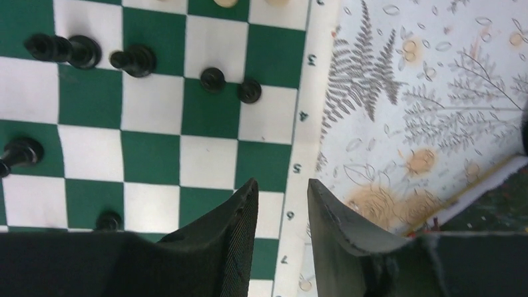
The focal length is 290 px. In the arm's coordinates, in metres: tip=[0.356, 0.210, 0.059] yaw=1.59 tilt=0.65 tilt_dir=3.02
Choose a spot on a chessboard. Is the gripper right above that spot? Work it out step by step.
Chessboard: pixel (156, 144)
Going straight down, the gripper lands at: (276, 157)
Error right in the picture ≈ -0.080 m
Error up in the picture ≈ 0.013 m
Picture right, in the arm's axes = (cos(yaw), sin(yaw)) = (cos(1.59), sin(1.59)) = (-0.019, 1.000)
Picture up, in the arm's axes = (-sin(yaw), cos(yaw)) = (-1.000, -0.019)
Move = error right × picture right + error up × picture up = -0.080 × (-0.019, 1.000) + 0.013 × (-1.000, -0.019) = (-0.011, -0.080) m
New position = tip + move = (0.356, 0.210) + (-0.011, -0.080) = (0.345, 0.130) m
Distance to move = √((-0.011)² + (-0.080)²) = 0.081 m
Lined up (within 0.02 m)? 0.081 ≥ 0.02, so no
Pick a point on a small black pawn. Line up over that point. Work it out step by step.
Small black pawn: pixel (134, 60)
Going straight down, the gripper lands at: (276, 157)
Error right in the picture ≈ -0.080 m
Error up in the picture ≈ 0.064 m
Picture right, in the arm's axes = (cos(yaw), sin(yaw)) = (cos(1.59), sin(1.59)) = (-0.019, 1.000)
Picture up, in the arm's axes = (-sin(yaw), cos(yaw)) = (-1.000, -0.019)
Move = error right × picture right + error up × picture up = -0.080 × (-0.019, 1.000) + 0.064 × (-1.000, -0.019) = (-0.062, -0.081) m
New position = tip + move = (0.356, 0.210) + (-0.062, -0.081) = (0.294, 0.129) m
Distance to move = √((-0.062)² + (-0.081)²) = 0.102 m
Already lined up (within 0.02 m)? 0.102 ≥ 0.02, so no
